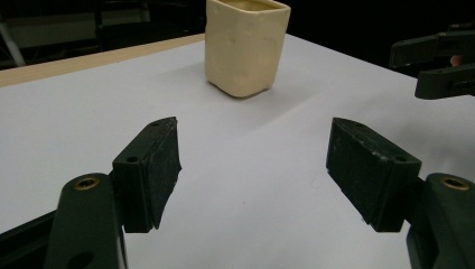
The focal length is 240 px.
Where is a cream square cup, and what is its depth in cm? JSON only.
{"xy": [247, 22], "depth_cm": 25.6}
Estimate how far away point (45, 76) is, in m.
0.356
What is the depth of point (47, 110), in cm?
26.5
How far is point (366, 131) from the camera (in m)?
0.093
